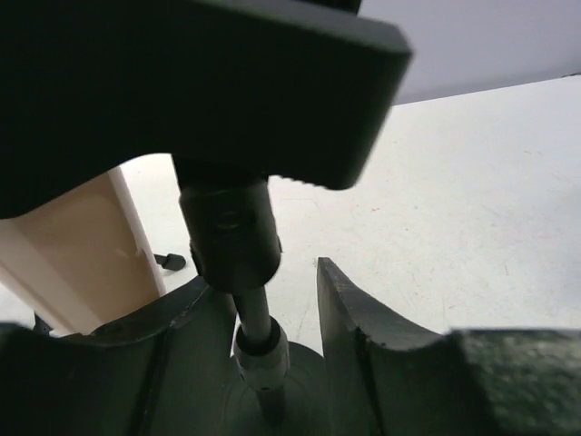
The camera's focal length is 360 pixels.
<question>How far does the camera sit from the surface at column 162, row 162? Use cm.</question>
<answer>47.1 centimetres</answer>
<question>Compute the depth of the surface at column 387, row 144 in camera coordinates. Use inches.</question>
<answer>19.8 inches</answer>
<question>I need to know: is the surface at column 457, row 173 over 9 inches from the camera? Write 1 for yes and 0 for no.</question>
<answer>1</answer>
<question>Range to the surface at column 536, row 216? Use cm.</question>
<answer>40.4 centimetres</answer>
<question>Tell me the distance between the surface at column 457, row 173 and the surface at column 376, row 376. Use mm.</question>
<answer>466 millimetres</answer>
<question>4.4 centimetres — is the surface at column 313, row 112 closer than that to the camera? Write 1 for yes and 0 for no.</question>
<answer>0</answer>
